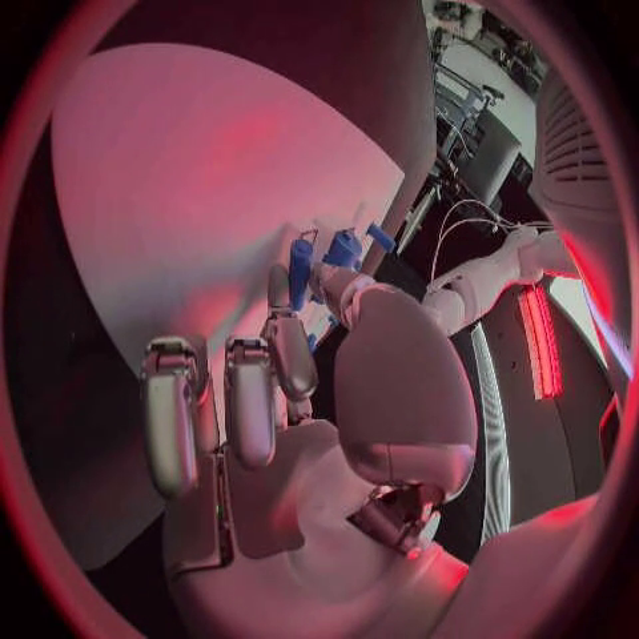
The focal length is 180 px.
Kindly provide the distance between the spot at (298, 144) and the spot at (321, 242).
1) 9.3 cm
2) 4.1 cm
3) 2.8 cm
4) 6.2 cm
4) 6.2 cm
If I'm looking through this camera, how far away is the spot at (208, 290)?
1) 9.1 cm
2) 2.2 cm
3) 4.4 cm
1) 9.1 cm
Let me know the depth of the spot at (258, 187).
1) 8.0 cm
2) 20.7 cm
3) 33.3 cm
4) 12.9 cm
1) 8.0 cm
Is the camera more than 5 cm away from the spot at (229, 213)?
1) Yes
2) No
1) Yes
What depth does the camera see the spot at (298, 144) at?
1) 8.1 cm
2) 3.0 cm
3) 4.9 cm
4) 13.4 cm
1) 8.1 cm
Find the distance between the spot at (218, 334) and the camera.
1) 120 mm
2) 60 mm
1) 120 mm
